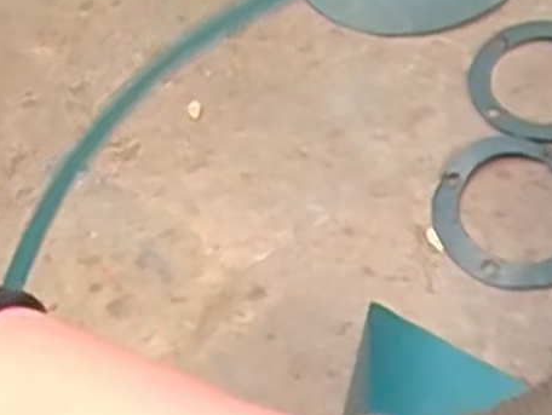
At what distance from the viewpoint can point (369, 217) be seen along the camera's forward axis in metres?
0.846

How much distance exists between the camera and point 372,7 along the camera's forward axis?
94.2 cm

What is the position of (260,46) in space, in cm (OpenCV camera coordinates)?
(-1.5, -15.5, 92.9)

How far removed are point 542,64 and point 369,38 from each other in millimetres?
171

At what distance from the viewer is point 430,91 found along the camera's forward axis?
35.44 inches

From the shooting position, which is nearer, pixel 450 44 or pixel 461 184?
pixel 461 184

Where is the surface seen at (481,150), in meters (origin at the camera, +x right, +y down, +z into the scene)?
(0.181, -0.050, 0.845)

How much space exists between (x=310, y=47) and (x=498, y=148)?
0.206 metres

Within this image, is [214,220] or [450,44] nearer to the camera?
[214,220]

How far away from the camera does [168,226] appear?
837 millimetres

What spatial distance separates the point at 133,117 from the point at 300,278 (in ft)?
0.686

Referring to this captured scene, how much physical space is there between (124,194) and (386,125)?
242 millimetres

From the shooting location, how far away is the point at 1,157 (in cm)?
97.0

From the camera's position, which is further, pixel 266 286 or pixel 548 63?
pixel 548 63

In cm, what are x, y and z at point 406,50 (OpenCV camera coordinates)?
(12.7, -15.4, 93.5)

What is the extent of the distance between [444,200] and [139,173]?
27.8 cm

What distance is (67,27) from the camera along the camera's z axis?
1.041m

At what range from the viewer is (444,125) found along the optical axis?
0.877 metres

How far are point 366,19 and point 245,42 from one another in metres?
0.121

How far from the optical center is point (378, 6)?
3.097 ft

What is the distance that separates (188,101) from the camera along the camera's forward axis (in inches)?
36.58
